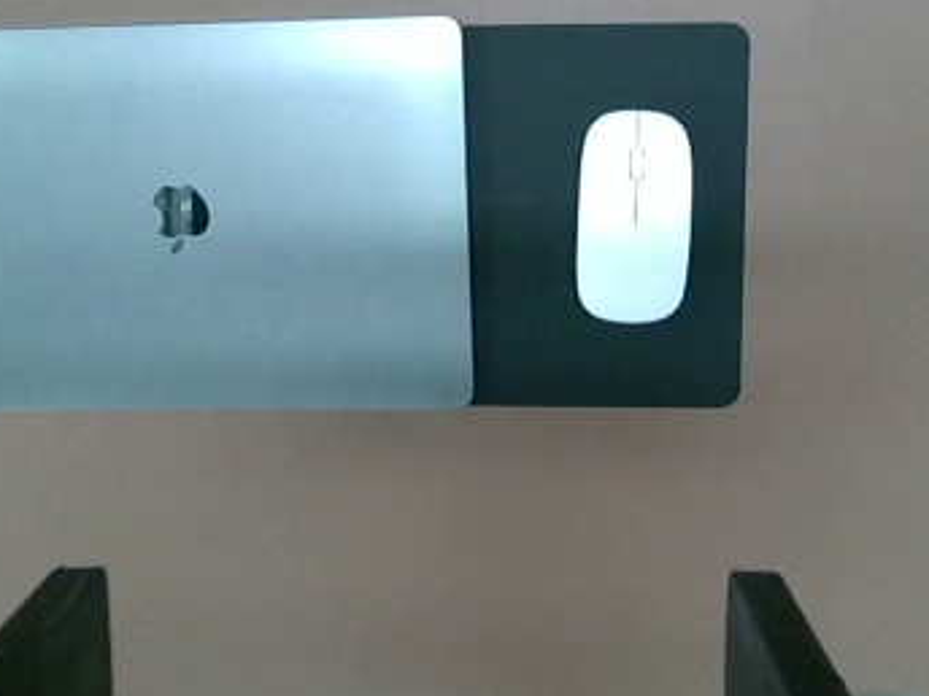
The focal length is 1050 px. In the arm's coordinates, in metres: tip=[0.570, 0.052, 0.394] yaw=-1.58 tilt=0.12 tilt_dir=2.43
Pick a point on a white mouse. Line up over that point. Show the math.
White mouse: pixel (635, 160)
Spot straight below the gripper: (526, 180)
Gap right in the picture: about 0.058 m
Gap up in the picture: about 0.011 m
Picture right, in the arm's axes = (cos(yaw), sin(yaw)) = (cos(-1.58), sin(-1.58)) = (-0.009, -1.000)
Picture up, in the arm's axes = (-sin(yaw), cos(yaw)) = (1.000, -0.009)
Move = gap right * picture right + gap up * picture up = 0.058 * (-0.009, -1.000) + 0.011 * (1.000, -0.009) = (0.010, -0.058) m
New position = tip + move = (0.570, 0.052) + (0.010, -0.058) = (0.580, -0.006) m
Length of the move = sqrt(0.010^2 + (-0.058)^2) = 0.059 m
Already lined up (within 0.02 m)? 0.059 >= 0.02, so no
